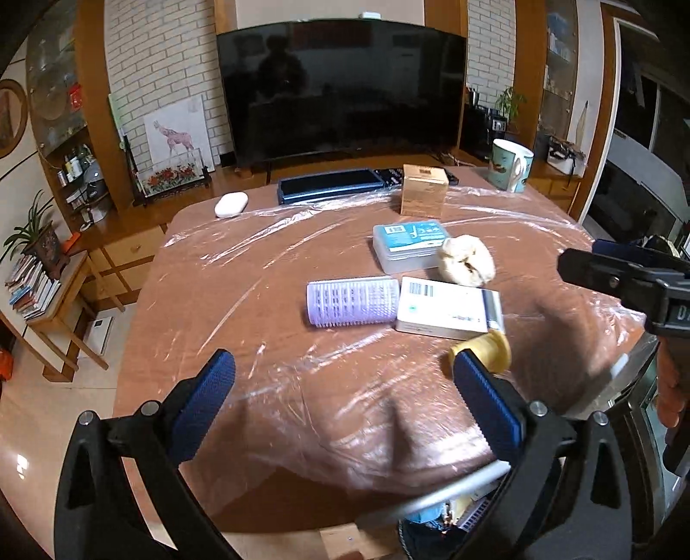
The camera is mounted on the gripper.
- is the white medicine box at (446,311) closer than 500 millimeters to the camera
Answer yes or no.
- Yes.
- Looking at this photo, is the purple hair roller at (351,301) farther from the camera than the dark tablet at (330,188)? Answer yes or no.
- No.
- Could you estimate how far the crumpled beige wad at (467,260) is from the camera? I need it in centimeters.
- 22.7 centimeters.
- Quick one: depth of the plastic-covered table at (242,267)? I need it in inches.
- 10.8 inches.
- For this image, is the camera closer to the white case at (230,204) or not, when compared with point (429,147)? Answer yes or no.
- Yes.
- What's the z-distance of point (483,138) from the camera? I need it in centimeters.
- 126.9 centimeters.
